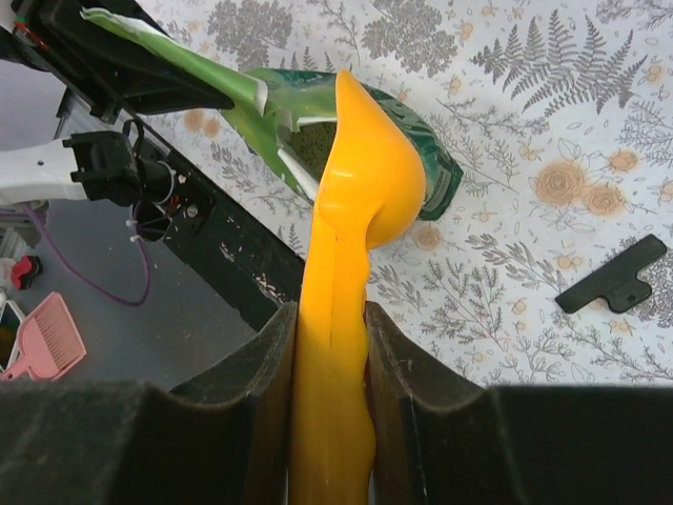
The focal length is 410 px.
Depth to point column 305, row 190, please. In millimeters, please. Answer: It's 282 millimeters away.
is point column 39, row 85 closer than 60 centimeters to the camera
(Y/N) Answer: N
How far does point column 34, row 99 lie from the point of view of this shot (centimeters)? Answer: Somewhere near 72.5 centimeters.
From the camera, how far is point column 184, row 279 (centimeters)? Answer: 63.0 centimeters.
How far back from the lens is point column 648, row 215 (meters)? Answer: 0.374 meters, roughly.
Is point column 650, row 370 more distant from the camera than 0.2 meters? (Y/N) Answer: Y
